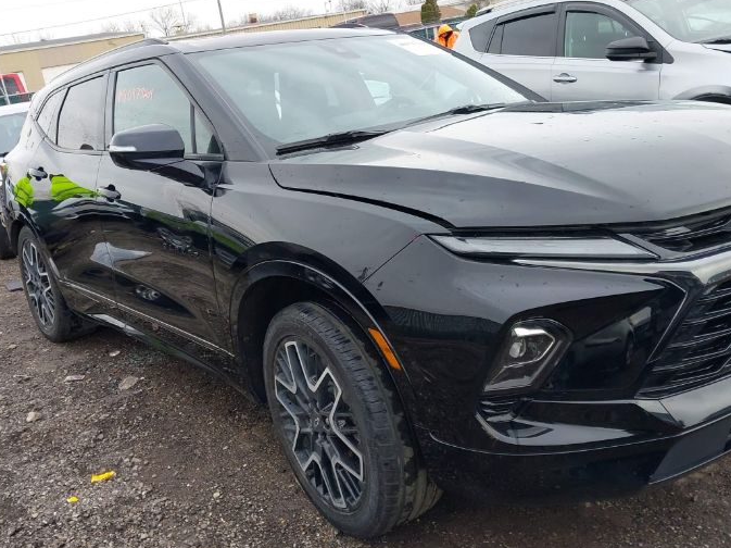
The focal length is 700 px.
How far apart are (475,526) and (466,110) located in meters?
1.69

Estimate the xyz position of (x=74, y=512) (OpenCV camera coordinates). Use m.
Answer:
(-1.20, 0.98, 2.84)

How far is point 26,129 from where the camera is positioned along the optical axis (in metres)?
4.76

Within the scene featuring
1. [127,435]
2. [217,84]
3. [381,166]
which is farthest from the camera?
[127,435]

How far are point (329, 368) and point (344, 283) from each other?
31 cm

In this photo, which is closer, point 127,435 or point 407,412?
point 407,412

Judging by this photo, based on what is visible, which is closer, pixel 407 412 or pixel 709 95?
pixel 407 412

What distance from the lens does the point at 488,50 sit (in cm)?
745

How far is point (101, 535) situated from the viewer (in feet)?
8.73

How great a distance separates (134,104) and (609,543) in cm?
276

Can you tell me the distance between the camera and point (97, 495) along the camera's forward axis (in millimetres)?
2943

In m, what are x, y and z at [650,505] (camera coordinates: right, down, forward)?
(1.00, 0.82, 2.50)

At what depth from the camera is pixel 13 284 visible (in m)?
6.66

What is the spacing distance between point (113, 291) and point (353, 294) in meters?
1.97

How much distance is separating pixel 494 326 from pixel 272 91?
5.18 feet

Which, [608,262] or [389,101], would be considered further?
[389,101]

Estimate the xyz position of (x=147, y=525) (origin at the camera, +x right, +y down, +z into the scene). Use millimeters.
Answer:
(-853, 982, 2693)

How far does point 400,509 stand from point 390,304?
688mm

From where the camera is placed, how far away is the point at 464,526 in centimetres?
247

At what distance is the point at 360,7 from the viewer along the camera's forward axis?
78.4 metres

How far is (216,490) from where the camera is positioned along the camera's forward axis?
286cm

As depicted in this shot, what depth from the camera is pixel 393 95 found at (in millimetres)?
3096

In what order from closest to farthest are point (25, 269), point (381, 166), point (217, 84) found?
point (381, 166) → point (217, 84) → point (25, 269)
